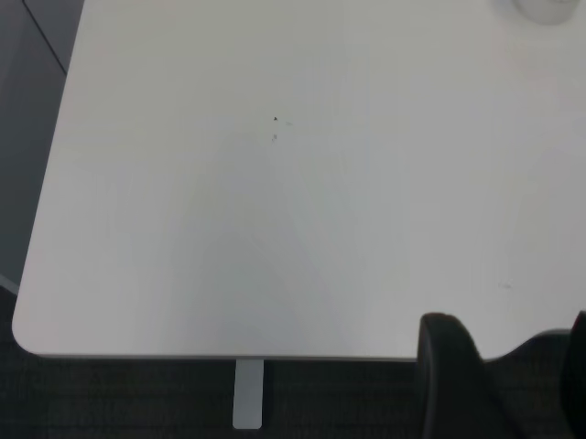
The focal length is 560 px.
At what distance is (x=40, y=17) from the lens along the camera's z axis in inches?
37.32

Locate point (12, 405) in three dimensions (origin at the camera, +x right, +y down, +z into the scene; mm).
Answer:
(-667, 418, 1316)

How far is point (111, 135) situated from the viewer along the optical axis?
0.549m

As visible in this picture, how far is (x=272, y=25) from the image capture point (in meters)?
0.601

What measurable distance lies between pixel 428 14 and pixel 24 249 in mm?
746

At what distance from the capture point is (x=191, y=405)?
4.293ft

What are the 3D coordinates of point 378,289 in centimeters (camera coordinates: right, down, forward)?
(6.8, 5.4, 48.1)

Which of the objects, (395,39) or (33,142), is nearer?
(395,39)

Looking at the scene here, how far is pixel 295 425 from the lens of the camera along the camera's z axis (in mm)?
1298

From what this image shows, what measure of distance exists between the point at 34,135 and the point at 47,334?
0.596 metres

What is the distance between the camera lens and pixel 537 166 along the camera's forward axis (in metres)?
0.527

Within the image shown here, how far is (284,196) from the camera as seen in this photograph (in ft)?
1.703

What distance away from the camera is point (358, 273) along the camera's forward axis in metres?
0.487

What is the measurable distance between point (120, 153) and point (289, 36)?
8.45 inches

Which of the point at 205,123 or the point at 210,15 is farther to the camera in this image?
the point at 210,15

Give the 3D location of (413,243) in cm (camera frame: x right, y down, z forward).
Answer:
(10.1, 1.6, 49.8)

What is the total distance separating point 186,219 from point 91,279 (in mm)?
96

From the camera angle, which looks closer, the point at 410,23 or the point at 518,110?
the point at 518,110

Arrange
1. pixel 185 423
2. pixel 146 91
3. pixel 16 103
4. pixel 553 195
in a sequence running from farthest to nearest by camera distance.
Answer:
1. pixel 185 423
2. pixel 16 103
3. pixel 146 91
4. pixel 553 195

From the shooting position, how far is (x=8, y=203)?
899 millimetres

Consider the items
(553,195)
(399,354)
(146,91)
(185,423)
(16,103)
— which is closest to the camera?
(399,354)

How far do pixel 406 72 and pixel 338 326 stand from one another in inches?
10.76

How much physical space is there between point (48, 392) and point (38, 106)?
0.709 metres
